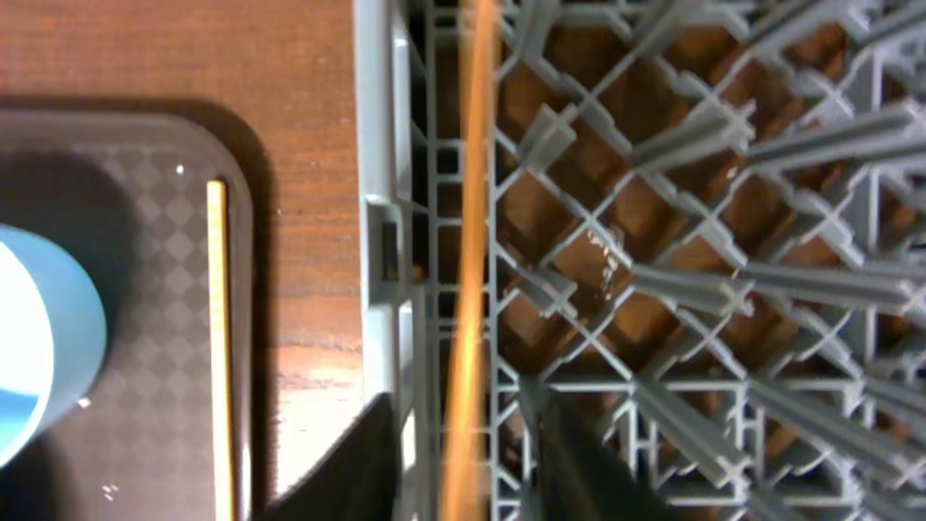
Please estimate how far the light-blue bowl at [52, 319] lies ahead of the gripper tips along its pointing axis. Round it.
0.09 meters
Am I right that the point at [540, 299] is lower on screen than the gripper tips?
no
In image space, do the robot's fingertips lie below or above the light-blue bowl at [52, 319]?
below
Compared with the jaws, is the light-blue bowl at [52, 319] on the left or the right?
left
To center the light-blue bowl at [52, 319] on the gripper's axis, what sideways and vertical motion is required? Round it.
left: 0.17 meters and down: 0.03 meters
